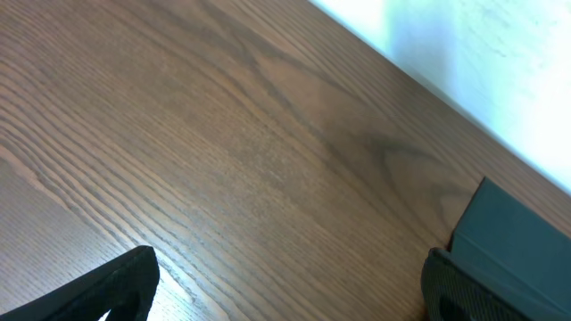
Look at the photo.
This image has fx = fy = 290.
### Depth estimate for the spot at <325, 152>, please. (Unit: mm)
roughly 332 millimetres

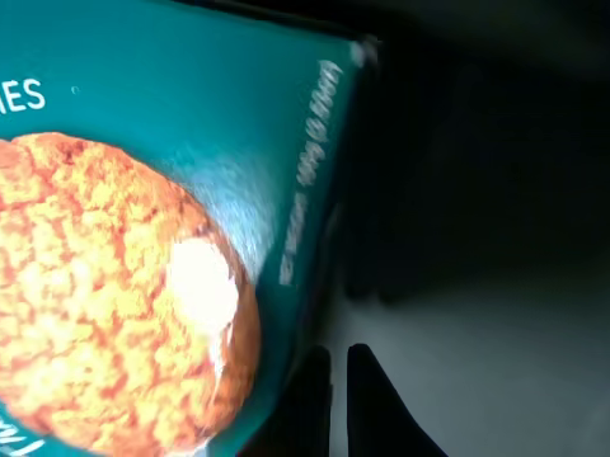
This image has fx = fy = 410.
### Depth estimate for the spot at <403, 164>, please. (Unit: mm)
roughly 97 millimetres

